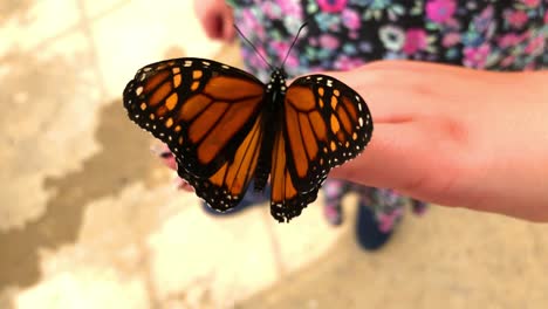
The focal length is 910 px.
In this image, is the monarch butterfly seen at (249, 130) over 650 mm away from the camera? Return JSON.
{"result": false}
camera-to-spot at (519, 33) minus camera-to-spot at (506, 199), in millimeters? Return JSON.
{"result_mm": 59}
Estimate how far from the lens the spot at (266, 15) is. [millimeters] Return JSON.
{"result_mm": 424}
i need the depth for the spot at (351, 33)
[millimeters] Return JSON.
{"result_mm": 411}
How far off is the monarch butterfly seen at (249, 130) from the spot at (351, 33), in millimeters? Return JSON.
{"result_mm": 89}
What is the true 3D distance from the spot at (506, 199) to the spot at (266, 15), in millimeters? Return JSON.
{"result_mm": 146}
